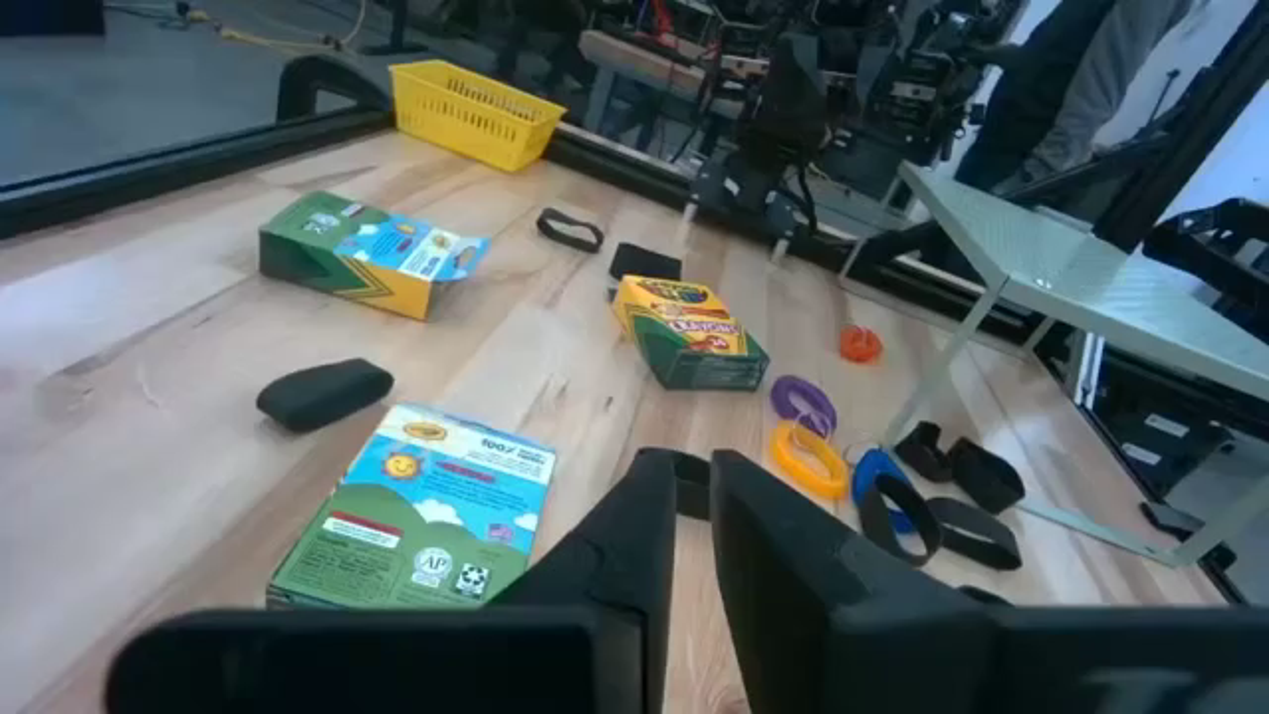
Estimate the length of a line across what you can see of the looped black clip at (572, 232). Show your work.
True span: about 5.9 cm
Edge pixels: (540, 218), (602, 245)
Span in pixels = sqrt((602 - 540)^2 + (245 - 218)^2) = 68 px
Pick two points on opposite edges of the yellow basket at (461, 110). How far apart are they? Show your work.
True span: about 15.2 cm
Edge pixels: (393, 85), (545, 142)
Span in pixels = sqrt((545 - 393)^2 + (142 - 85)^2) = 162 px
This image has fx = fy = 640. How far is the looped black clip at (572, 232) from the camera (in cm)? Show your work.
Depth = focal length * true span / span in pixels = 640 * 5.9 / 68 = 55.5 cm
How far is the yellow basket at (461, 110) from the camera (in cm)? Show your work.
Depth = focal length * true span / span in pixels = 640 * 15.2 / 162 = 60.0 cm
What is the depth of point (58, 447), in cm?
23.4
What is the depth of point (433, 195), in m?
0.528
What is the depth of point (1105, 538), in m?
0.420
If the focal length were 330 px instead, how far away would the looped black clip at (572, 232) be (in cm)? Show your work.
Depth = focal length * true span / span in pixels = 330 * 5.9 / 68 = 28.6 cm
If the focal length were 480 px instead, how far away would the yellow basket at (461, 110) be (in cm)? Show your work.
Depth = focal length * true span / span in pixels = 480 * 15.2 / 162 = 45.0 cm
